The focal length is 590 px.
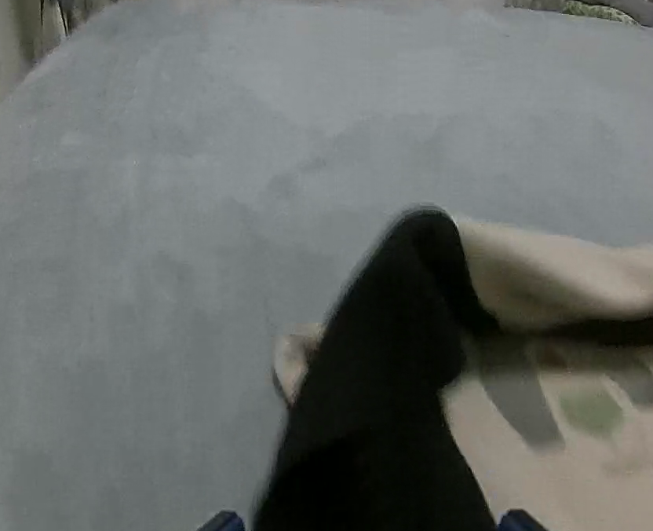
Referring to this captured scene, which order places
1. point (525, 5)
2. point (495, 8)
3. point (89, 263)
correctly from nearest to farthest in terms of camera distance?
point (89, 263), point (495, 8), point (525, 5)

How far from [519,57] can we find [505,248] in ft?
2.297

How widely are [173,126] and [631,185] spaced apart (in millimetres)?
431

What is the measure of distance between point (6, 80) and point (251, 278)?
209.1 cm

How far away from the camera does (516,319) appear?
280mm

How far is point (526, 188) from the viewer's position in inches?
17.61

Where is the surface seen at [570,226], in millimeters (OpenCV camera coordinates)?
(173, -33, 395)

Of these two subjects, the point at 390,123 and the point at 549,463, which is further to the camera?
the point at 390,123

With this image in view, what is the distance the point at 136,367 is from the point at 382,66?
584mm

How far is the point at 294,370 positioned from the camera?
10.43 inches

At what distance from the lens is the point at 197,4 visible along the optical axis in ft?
3.988

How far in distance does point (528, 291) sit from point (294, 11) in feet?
3.298

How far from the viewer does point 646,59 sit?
3.231ft

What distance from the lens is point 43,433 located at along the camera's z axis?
0.238m

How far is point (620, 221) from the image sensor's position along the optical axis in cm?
40.6

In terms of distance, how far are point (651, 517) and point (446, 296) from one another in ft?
0.450

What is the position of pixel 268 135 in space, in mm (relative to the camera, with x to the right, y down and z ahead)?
(-53, -120, 527)

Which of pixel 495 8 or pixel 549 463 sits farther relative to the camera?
pixel 495 8

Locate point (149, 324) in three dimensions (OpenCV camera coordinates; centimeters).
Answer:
(-9.4, 2.9, 30.2)

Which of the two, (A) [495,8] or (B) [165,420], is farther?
(A) [495,8]

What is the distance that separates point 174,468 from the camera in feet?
0.735

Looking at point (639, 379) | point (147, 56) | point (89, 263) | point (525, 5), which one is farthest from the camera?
point (525, 5)

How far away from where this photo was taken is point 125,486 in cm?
21.6
